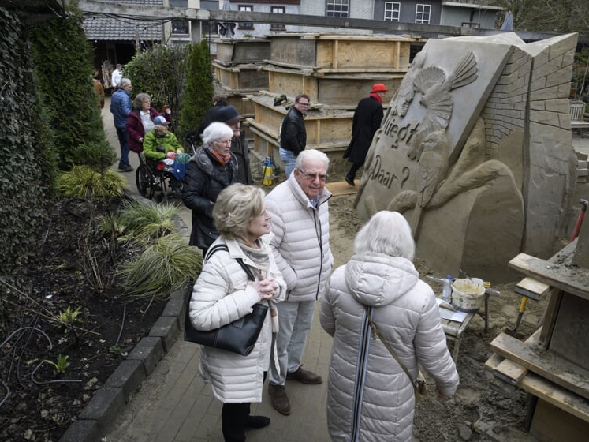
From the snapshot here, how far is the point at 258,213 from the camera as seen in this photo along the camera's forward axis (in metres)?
2.53

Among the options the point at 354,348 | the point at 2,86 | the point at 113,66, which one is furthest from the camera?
the point at 113,66

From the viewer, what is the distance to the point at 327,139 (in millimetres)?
9597

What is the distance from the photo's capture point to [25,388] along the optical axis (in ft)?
11.4

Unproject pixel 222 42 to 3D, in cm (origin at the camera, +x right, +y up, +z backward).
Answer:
(-204, 507, -1277)

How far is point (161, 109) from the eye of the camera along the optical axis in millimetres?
12107

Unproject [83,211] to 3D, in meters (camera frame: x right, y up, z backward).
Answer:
(-3.15, 0.14, -6.77)

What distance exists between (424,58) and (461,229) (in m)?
2.49

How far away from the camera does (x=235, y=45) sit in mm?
12434

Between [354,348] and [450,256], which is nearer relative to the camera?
[354,348]

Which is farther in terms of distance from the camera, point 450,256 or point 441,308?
point 450,256

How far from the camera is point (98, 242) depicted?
5.78 meters

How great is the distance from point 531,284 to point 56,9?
7.60 m

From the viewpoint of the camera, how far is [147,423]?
341 cm

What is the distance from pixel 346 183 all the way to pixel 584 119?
1253cm

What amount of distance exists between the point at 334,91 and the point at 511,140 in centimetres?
532

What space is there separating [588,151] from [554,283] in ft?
43.8

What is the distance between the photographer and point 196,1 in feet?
89.4

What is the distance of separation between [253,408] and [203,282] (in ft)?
5.49

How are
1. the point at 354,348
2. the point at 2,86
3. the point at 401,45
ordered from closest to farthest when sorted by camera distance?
the point at 354,348, the point at 2,86, the point at 401,45

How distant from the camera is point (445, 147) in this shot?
5.26m

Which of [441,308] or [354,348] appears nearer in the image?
[354,348]

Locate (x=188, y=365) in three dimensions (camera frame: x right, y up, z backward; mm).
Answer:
(-960, -1299, -4063)
